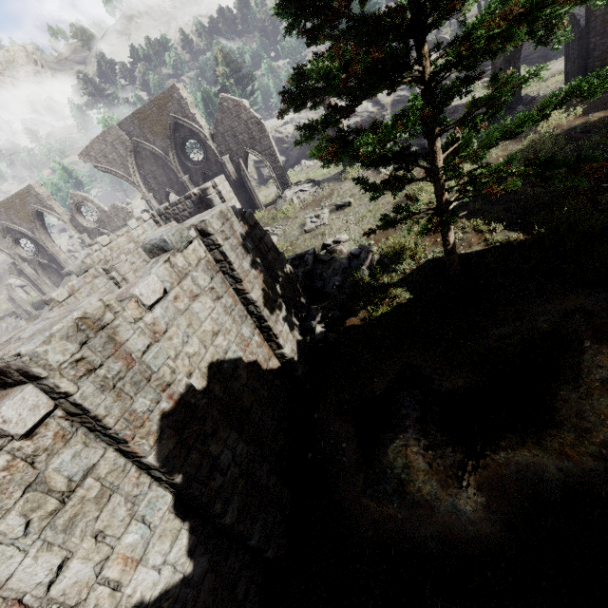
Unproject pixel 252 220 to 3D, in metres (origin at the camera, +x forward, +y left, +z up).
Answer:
(9.45, 1.61, 2.58)

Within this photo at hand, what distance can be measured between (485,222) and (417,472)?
29.0 ft

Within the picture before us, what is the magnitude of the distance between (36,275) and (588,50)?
4326cm

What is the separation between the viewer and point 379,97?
28594mm

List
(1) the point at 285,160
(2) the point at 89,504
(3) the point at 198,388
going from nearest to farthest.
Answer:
(2) the point at 89,504
(3) the point at 198,388
(1) the point at 285,160

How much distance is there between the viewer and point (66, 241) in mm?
46156

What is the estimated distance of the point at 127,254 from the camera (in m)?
16.2

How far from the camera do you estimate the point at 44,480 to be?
3.41 meters

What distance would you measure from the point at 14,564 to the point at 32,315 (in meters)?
38.0

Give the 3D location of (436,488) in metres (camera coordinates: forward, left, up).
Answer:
(6.28, -2.74, -3.82)

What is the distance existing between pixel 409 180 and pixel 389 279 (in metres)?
4.47

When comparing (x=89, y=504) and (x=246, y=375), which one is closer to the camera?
(x=89, y=504)

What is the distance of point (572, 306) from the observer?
7535 millimetres

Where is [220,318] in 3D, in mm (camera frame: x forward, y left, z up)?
(6934, 1896, -336)

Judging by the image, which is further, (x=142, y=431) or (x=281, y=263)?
(x=281, y=263)

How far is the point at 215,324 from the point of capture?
6.70 metres

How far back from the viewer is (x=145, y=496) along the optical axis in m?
4.41

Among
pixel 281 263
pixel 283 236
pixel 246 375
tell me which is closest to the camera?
pixel 246 375

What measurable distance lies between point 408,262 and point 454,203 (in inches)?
109

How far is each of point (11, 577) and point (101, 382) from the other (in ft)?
6.35

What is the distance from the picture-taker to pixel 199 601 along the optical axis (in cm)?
483

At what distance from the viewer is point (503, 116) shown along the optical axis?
50.0 feet

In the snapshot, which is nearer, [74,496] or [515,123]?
[74,496]
